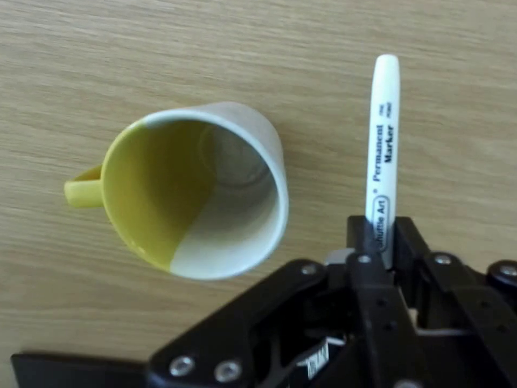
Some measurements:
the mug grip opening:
0.104 meters
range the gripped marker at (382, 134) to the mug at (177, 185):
0.174 meters
